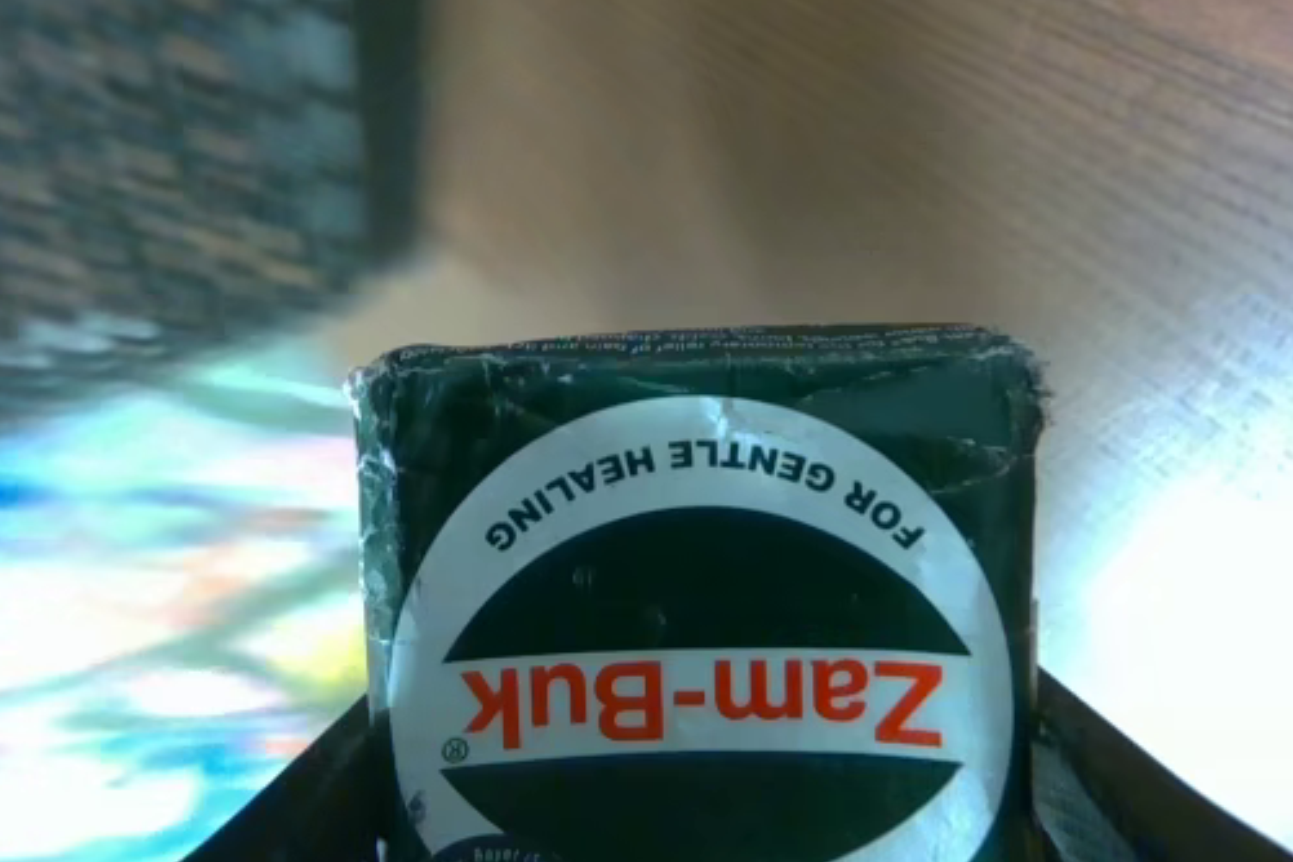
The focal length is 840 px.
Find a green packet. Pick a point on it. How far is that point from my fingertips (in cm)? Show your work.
Where the fingertips would meet: pixel (669, 732), depth ~ 9.5 cm
Green packet: pixel (698, 520), depth ~ 7.0 cm
Forward = object depth - fingertip depth = 7.0 - 9.5 = -2.5 cm
Right of the fingertips ~ 0.2 cm
Down from the fingertips ~ -2.7 cm
Straight-line distance = sqrt(forward**2 + right**2 + down**2) = sqrt((-2.5)**2 + 0.2**2 + (-2.7)**2) = 3.7 cm
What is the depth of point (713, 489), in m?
0.070
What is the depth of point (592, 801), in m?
0.068
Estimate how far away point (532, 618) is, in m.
0.070
